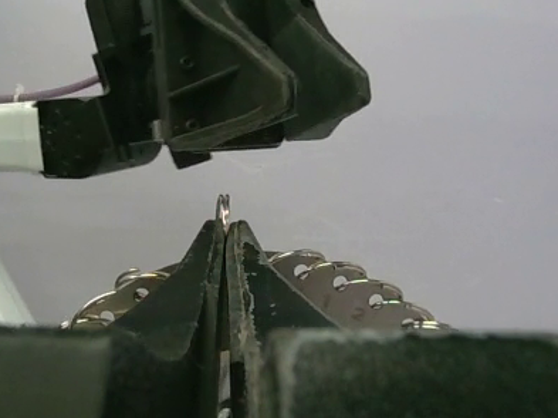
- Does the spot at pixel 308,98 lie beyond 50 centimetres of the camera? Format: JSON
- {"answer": false}
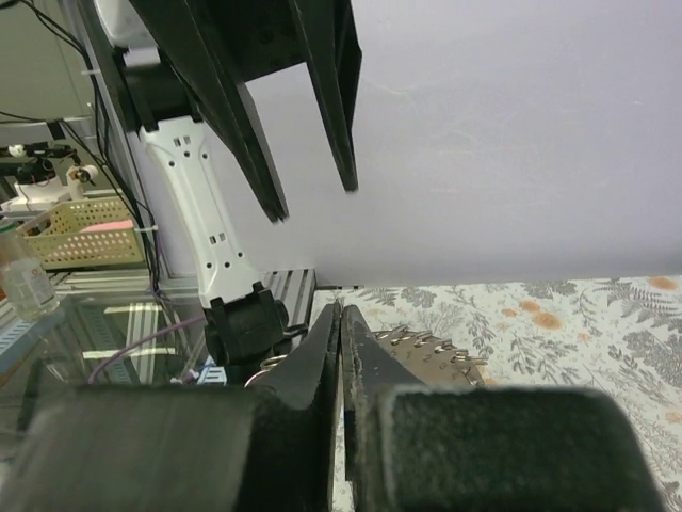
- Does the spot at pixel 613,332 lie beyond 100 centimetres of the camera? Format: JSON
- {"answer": false}
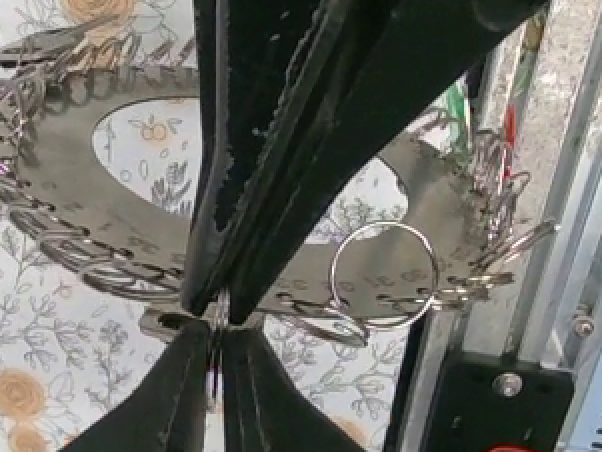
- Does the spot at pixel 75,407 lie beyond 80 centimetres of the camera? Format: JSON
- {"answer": false}
